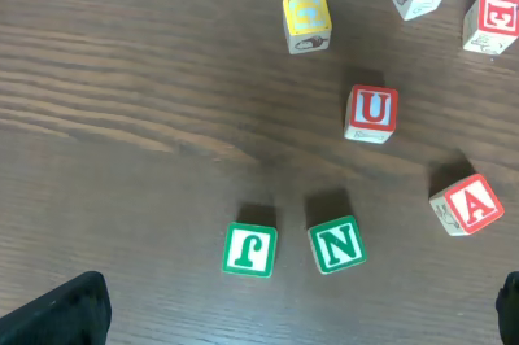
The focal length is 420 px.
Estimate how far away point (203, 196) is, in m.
0.293
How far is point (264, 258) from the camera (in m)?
0.254
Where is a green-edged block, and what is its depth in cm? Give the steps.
Position in the image: (339, 250)
Opposite edges: (314, 252), (361, 237)
Span in pixels = sqrt((361 - 314)**2 + (252 - 237)**2) = 49 px
Real span ~ 3.0 cm
Distance from the camera = focal length * real span / span in pixels = 420 * 3.0 / 49 = 25.7 cm
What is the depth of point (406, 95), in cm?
31.4
